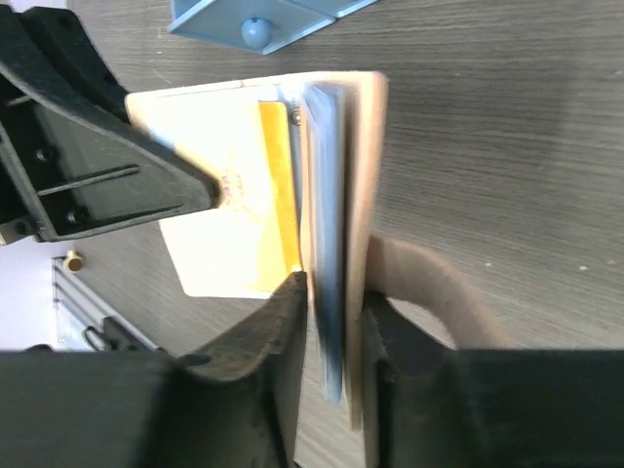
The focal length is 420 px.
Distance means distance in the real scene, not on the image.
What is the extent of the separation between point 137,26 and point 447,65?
1.165ft

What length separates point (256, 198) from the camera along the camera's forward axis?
0.180m

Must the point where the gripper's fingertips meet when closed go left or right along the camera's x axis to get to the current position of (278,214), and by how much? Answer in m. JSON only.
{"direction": "left", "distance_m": 0.021}

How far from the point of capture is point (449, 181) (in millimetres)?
229

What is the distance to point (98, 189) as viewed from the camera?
0.646 ft

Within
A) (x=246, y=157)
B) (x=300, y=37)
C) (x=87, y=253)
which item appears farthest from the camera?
(x=87, y=253)

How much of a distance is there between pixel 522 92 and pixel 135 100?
179 millimetres

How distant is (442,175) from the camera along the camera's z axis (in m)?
0.232

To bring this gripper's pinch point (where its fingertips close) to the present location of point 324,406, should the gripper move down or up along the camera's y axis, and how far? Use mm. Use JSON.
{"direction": "down", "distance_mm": 112}

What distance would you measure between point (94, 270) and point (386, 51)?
521mm

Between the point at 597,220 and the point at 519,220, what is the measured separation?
0.113 feet

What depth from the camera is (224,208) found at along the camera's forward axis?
188 mm

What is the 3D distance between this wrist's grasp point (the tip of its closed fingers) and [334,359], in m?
0.035

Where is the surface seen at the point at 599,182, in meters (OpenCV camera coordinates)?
(0.129, -0.023, 0.180)

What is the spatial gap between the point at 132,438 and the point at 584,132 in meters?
0.209

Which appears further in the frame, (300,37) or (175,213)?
(300,37)

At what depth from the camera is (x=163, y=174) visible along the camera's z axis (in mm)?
182

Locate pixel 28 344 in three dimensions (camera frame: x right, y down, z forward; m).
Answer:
(-0.470, 0.185, 0.727)

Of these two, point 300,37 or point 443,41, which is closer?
point 443,41

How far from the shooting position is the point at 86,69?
7.98 inches

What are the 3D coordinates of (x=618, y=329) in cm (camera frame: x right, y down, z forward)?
(13.9, 4.3, 18.1)

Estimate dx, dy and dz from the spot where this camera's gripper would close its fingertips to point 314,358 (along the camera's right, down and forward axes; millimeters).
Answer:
(-4, 76, 169)

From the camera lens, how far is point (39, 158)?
19.1 cm

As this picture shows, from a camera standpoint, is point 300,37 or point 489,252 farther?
point 300,37

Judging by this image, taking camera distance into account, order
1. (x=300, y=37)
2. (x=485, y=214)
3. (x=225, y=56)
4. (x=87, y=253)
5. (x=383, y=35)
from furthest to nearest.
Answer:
(x=87, y=253) > (x=225, y=56) > (x=300, y=37) > (x=383, y=35) > (x=485, y=214)

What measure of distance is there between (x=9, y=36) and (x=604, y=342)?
0.953ft

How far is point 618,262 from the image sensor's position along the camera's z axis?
178mm
